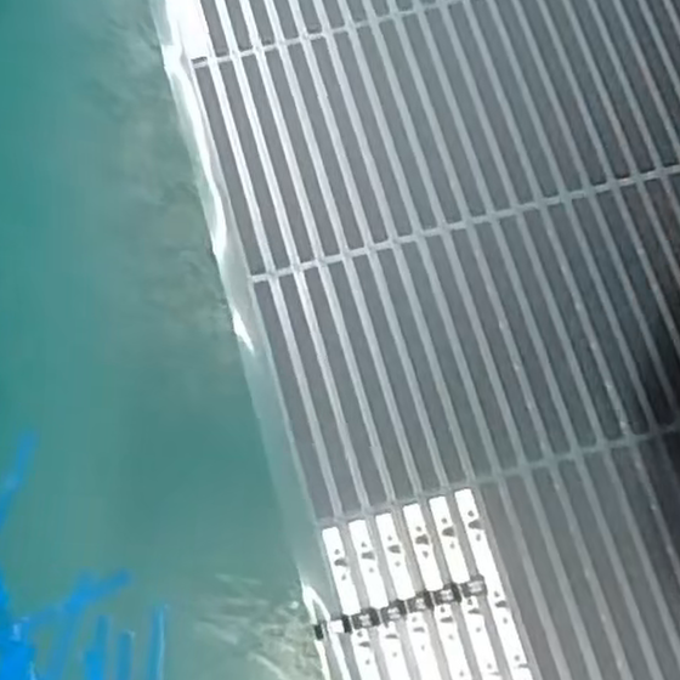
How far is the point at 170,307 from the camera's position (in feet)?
0.698

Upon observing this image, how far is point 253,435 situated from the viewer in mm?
207

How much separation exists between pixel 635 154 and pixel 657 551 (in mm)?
101

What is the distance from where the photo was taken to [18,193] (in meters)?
0.218

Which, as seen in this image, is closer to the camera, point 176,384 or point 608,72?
point 176,384

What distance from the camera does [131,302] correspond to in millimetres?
212

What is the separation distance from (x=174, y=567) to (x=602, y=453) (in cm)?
10.5

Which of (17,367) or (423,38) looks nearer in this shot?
(17,367)

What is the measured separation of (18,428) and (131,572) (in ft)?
0.146

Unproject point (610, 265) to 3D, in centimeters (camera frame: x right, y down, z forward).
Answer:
(6.8, -1.9, 22.1)

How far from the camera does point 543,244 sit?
0.222 metres

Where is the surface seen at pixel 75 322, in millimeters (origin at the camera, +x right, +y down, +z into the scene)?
(-67, -4, 210)

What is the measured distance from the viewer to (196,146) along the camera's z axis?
0.223 m

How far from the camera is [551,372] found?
0.213 meters

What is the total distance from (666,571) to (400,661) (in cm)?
6.5

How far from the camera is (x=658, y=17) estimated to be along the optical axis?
24.0 centimetres

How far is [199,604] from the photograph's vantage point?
19.4cm

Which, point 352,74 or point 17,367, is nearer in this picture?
point 17,367

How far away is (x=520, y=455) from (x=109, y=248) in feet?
0.377

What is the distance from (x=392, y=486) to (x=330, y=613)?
33mm

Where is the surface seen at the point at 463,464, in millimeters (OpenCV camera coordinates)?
(29, 30, 207)
